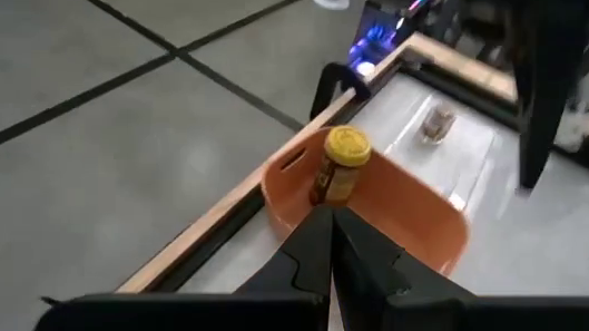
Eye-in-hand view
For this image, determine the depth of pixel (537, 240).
Approx. 47.9 cm
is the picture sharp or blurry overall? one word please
blurry
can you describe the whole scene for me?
a black gripper is reaching over a white work surface with a wooden edge, where an orange bin holds a jar with a yellow lid. a small clear container with something brownish sits further back on the surface. there's a grey floor with dark lines to the left, and some dark equipment with blue and purple lights in the background.
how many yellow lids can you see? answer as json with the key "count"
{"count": 1}
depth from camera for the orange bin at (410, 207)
Approx. 41.4 cm
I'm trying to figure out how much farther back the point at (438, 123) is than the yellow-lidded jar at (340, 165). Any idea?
Approx. 16.5 cm
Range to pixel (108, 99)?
Approx. 172.8 cm
